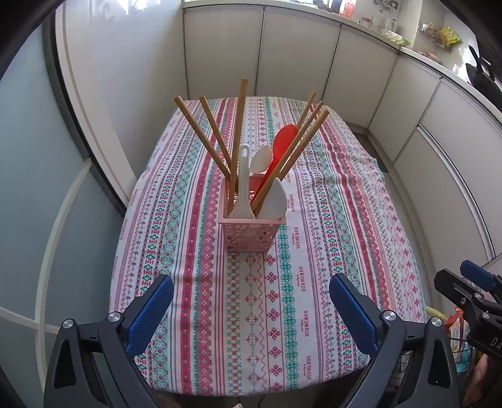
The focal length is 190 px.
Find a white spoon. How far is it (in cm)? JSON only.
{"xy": [260, 160], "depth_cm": 22.5}
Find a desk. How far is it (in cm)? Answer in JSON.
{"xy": [361, 195], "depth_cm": 38.8}
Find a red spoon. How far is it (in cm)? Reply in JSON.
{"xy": [281, 146], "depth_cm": 21.9}
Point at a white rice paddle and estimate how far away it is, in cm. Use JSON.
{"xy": [243, 191], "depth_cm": 24.5}
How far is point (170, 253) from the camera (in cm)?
28.7
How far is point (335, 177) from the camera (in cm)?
40.1
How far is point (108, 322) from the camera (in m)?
0.06
